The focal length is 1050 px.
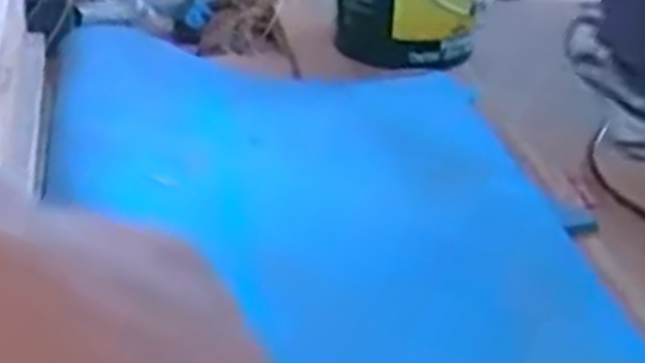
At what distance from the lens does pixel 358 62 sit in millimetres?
1962

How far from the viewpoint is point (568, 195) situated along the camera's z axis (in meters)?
1.61

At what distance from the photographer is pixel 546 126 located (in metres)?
1.67

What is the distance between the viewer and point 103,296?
0.768 feet

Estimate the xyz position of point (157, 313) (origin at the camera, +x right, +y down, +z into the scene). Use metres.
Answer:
(-0.038, 0.031, 0.242)

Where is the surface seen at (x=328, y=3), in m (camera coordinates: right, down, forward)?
(0.011, -0.355, 2.109)

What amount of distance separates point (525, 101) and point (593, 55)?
23.8cm

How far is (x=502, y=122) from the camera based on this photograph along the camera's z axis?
1745mm

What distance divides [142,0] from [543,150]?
0.99 m

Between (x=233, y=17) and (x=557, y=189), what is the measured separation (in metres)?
0.88

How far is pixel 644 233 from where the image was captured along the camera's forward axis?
150.9 cm

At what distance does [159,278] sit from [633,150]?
1.28 meters

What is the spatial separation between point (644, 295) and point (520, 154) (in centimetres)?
39.5

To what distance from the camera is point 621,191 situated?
1.52m

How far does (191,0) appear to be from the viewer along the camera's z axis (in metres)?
2.25

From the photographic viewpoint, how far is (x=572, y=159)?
1.62 meters

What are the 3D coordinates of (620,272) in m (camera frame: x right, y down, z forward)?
(0.377, 0.116, 1.391)
